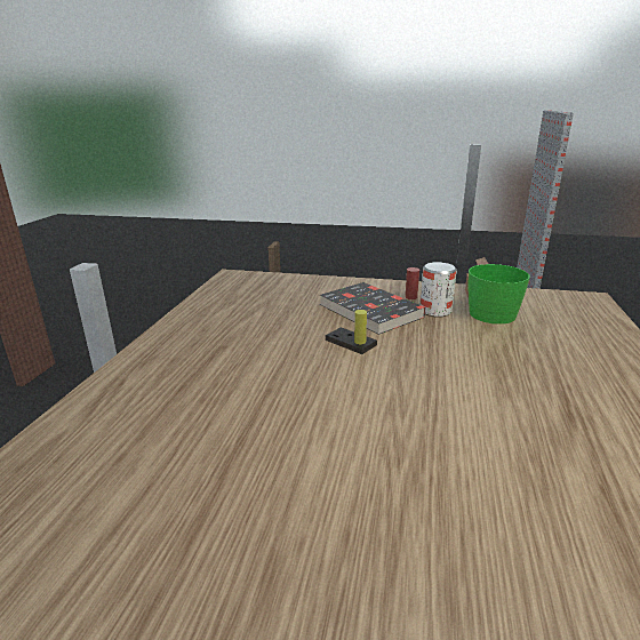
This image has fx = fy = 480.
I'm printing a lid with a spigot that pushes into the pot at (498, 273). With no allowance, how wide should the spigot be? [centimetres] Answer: 12.4
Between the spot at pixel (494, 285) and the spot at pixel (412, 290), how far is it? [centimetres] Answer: 22.2
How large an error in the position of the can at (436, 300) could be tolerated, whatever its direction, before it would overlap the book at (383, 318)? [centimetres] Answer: 0.9
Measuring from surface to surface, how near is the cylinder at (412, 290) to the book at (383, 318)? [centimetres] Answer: 5.1
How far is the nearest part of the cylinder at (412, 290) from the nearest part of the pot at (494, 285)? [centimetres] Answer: 12.4
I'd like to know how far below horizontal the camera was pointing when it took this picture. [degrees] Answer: 25
